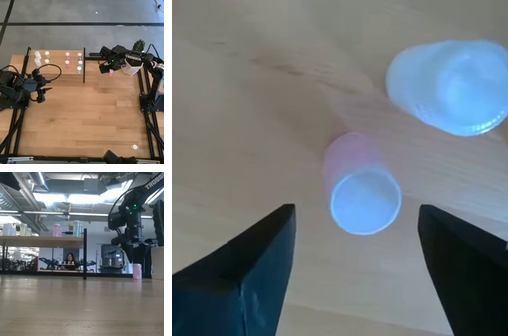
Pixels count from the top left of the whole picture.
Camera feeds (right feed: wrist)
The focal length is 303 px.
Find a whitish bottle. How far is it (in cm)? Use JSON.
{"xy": [455, 79], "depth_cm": 10.0}
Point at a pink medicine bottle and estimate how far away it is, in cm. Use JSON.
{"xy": [360, 194], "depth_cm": 11.2}
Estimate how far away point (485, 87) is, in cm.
9.7
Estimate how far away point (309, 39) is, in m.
0.150
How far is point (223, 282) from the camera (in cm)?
5.6
